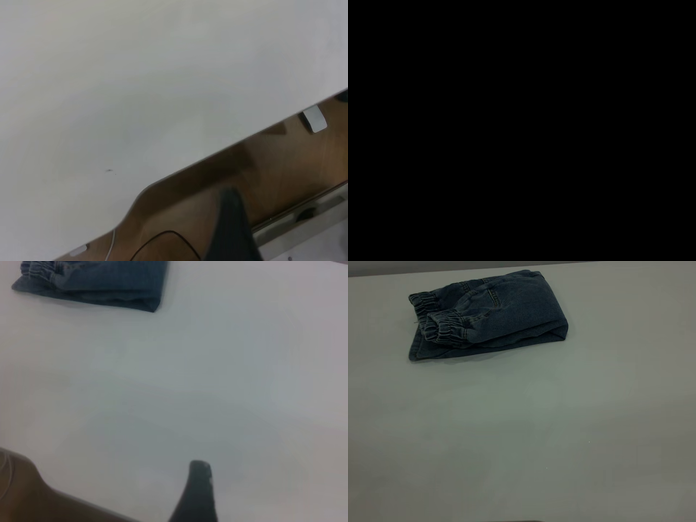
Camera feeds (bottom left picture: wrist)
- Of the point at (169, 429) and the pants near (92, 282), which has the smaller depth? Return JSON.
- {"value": "point at (169, 429)"}
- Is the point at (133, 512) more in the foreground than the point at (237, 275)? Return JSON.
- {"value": true}
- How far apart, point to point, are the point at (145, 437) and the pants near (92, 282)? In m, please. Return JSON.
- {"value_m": 0.298}
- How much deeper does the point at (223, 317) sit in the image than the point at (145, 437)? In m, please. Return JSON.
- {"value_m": 0.118}
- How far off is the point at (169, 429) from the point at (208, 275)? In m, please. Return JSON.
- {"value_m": 0.327}
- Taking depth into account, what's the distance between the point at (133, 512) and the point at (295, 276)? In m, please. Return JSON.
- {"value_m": 0.497}
